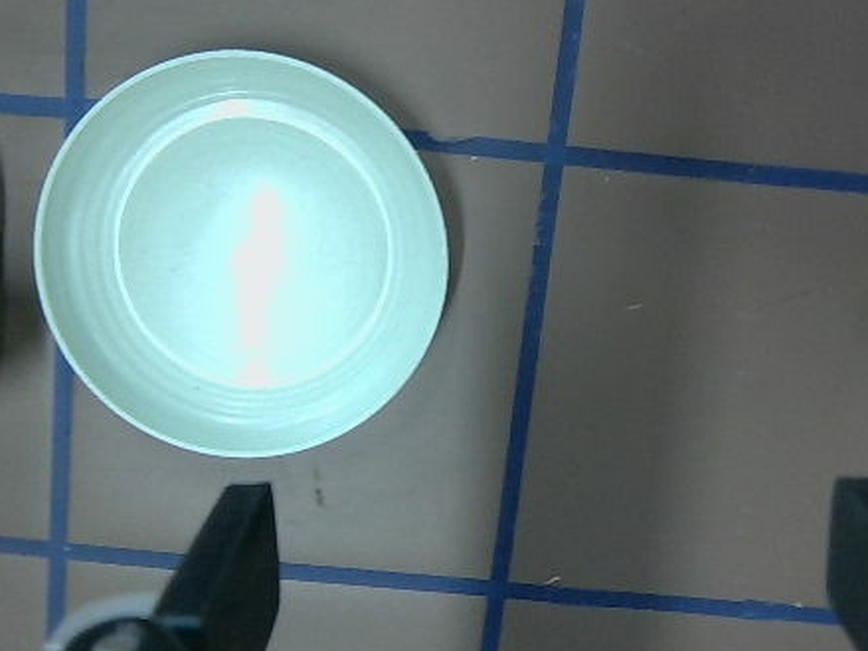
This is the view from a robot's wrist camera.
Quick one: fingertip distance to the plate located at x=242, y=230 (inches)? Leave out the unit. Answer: 13.2
